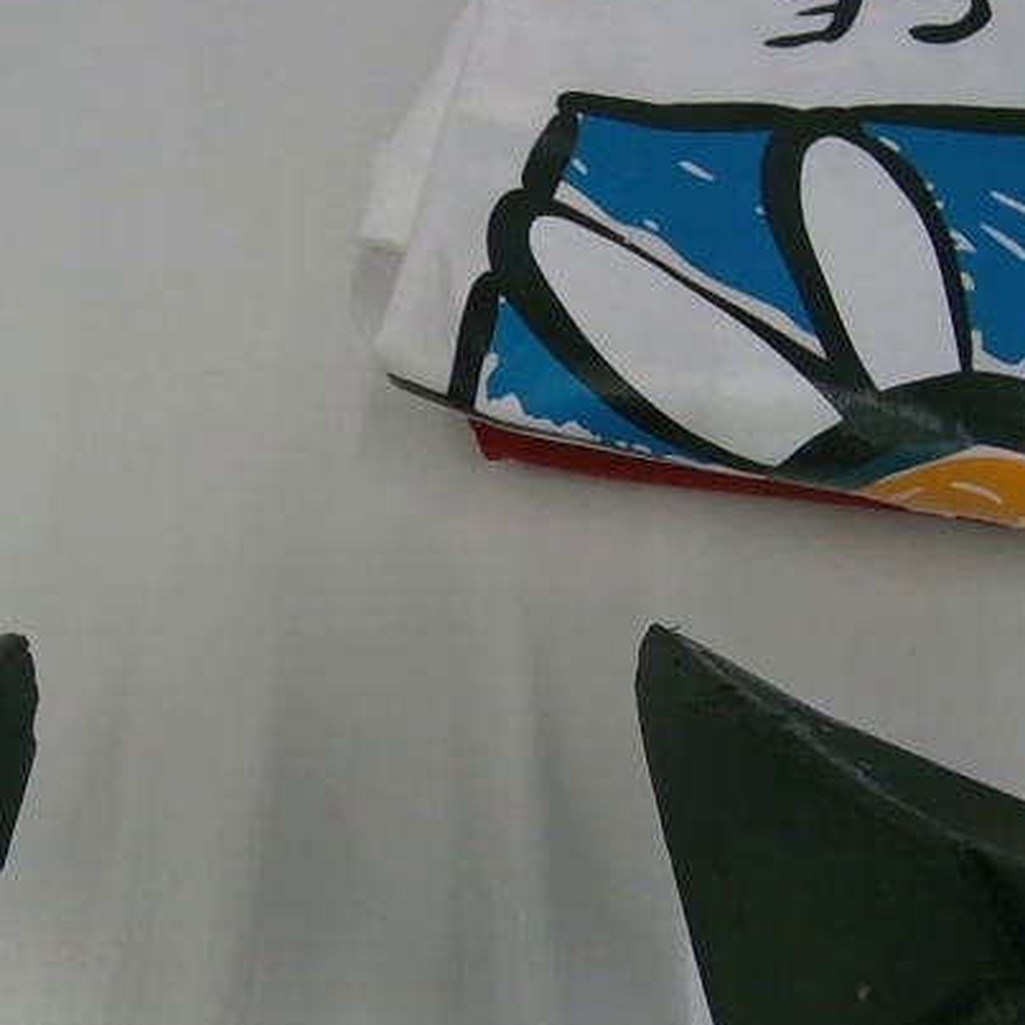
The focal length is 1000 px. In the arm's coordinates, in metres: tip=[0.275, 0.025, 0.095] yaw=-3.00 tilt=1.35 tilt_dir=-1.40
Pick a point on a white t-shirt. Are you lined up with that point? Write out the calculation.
White t-shirt: at (792, 194)
Spot straight below the gripper: (401, 775)
Error right in the picture ~ 0.088 m
Error up in the picture ~ 0.100 m
Picture right, in the arm's axes = (cos(yaw), sin(yaw)) = (cos(-3.00), sin(-3.00)) = (-0.990, -0.141)
Picture up, in the arm's axes = (-sin(yaw), cos(yaw)) = (0.141, -0.990)
Move = error right * picture right + error up * picture up = 0.088 * (-0.990, -0.141) + 0.100 * (0.141, -0.990) = (-0.073, -0.111) m
New position = tip + move = (0.275, 0.025) + (-0.073, -0.111) = (0.202, -0.086) m
Length of the move = sqrt((-0.073)**2 + (-0.111)**2) = 0.133 m
Lined up (within 0.02 m)? 0.133 >= 0.02, so no
